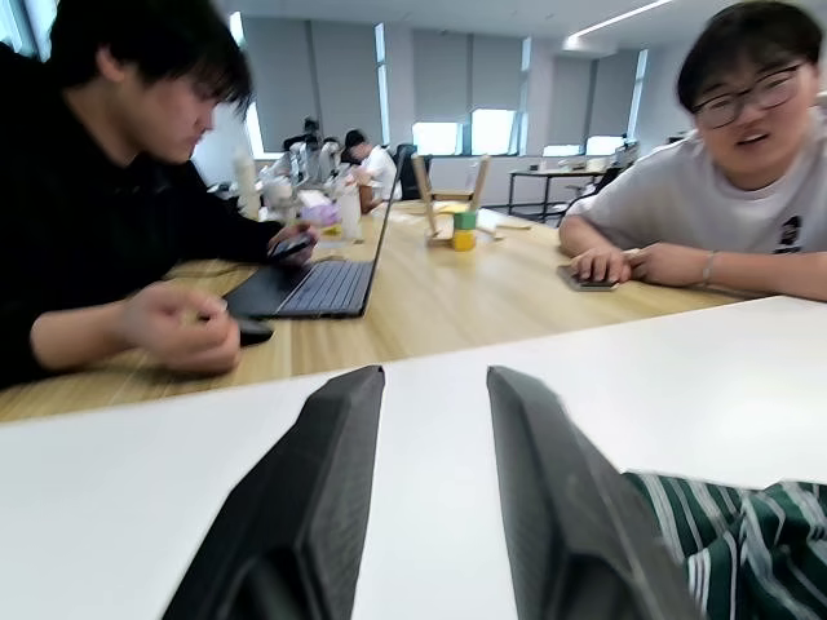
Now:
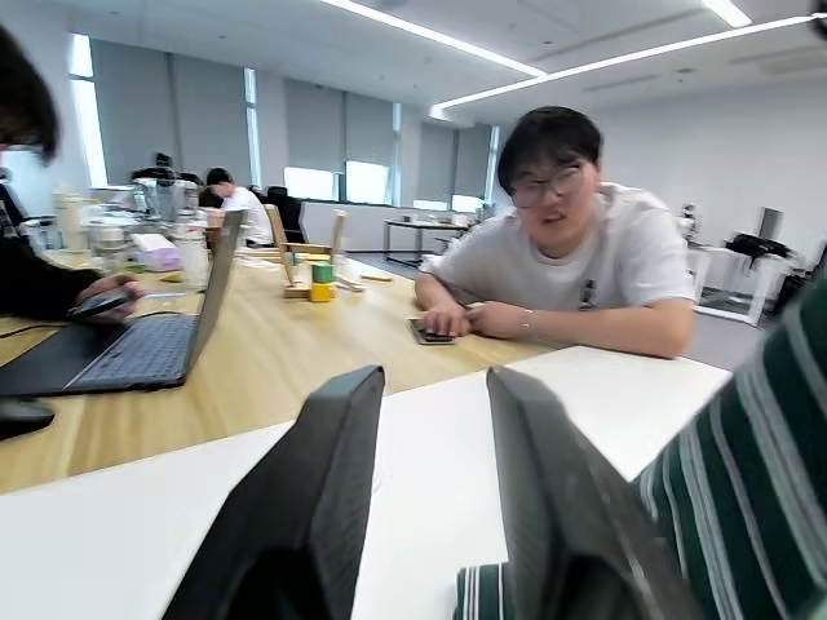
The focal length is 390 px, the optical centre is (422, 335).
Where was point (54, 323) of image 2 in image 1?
[253, 264]
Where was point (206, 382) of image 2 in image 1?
[380, 315]
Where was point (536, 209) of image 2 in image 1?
[729, 129]
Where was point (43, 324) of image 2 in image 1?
[245, 264]
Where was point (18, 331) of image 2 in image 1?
[228, 269]
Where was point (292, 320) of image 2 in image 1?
[440, 266]
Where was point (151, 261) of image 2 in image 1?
[314, 216]
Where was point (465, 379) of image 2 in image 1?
[631, 326]
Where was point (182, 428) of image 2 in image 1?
[369, 349]
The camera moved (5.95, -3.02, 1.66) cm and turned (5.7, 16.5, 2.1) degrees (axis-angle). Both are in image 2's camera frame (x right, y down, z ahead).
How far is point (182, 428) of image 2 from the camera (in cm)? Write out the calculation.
Match in image 1: (369, 349)
Lens distortion: small
Corrected for the turn = (369, 349) rotated by (-5.7, -16.5, -2.1) degrees = (247, 396)
Parallax in x = 247 - 182 = 65 px
Pixels from centre = 247 - 422 = -175 px
Depth = (focal length * move right - pixels from centre * move ahead) / parallax = (390 * 5.95 - (-175) * 1.66) / 65 = (2320.5 - (-290.5)) / 65 = 2611 / 65 = 40.2 cm
